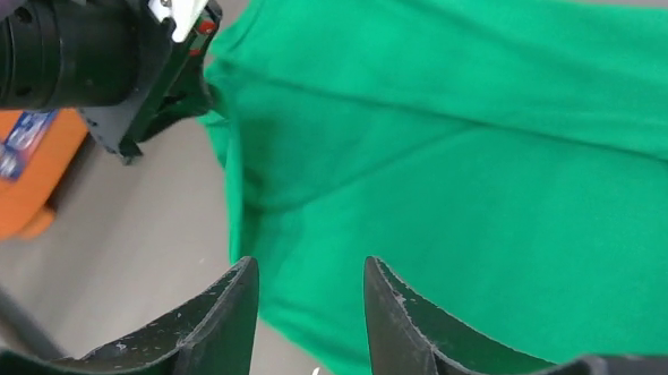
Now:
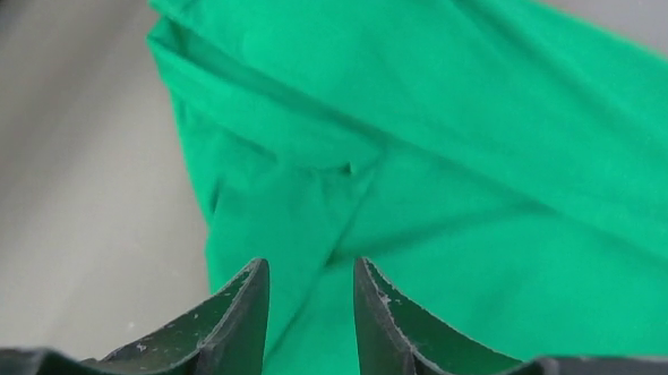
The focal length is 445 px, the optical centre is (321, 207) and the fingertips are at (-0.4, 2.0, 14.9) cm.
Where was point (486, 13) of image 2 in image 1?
[427, 6]
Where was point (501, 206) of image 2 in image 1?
[449, 129]
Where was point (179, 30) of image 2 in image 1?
[225, 65]
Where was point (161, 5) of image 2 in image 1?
[214, 51]
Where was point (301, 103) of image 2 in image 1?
[307, 93]
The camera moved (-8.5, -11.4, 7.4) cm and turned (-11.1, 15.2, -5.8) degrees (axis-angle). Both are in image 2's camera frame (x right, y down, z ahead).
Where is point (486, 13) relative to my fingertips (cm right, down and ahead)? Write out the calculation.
In image 1: (427, 6)
Lens distortion: small
Corrected for the turn = (427, 6) rotated by (11.1, -15.2, 5.8) degrees = (338, -93)
Parallax in x = 338 - 486 = -148 px
Pixels from centre = 338 - 321 = 17 px
Depth = (focal length · move right - pixels from centre · move ahead) / parallax = (445 · (-8.5) - 17 · 7.4) / (-148) = (-3782.5 - 125.8) / (-148) = -3908.3 / (-148) = 26.4 cm
Right of the camera ≈ 9.9 cm
Down from the camera ≈ -11.7 cm
Offset = (right, down, depth) - fingertips = (9.9, -11.7, 26.4) - (-0.4, 2.0, 14.9) = (10.3, -13.7, 11.5) cm
Between the fingers? no
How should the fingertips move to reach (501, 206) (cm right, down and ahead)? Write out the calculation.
In image 1: (449, 129)
Lens distortion: small
Corrected for the turn = (449, 129) rotated by (11.1, -15.2, 5.8) degrees = (342, 49)
Parallax in x = 342 - 501 = -159 px
Pixels from centre = 342 - 321 = 21 px
Depth = (focal length · move right - pixels from centre · move ahead) / parallax = (445 · (-8.5) - 21 · 7.4) / (-159) = (-3782.5 - 155.4) / (-159) = -3937.9 / (-159) = 24.8 cm
Right of the camera = (x - centre x) · depth / focal length = (501 - 321) · 24.8 / 445 = 10.0 cm
Down from the camera = (y - centre y) · depth / focal length = (206 - 207) · 24.8 / 445 = -0.1 cm
Offset = (right, down, depth) - fingertips = (10.0, -0.1, 24.8) - (-0.4, 2.0, 14.9) = (10.4, -2.1, 9.9) cm
Between the fingers? no
